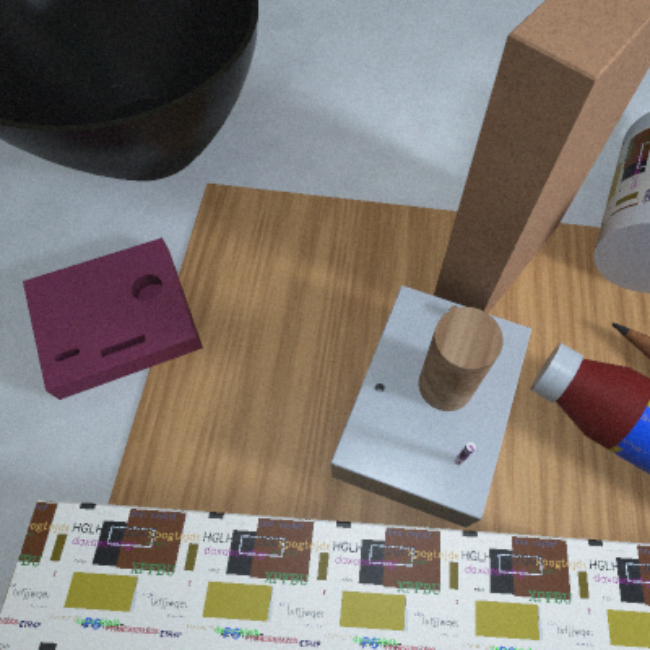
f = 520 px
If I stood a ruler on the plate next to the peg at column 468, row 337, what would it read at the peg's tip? 5 cm.
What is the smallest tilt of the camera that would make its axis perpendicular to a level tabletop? 27 deg.
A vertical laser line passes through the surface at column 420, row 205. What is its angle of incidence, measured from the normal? 6 deg.
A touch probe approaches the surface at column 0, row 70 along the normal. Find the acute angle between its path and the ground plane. 30 deg.
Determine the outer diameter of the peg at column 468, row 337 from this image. 3 cm.
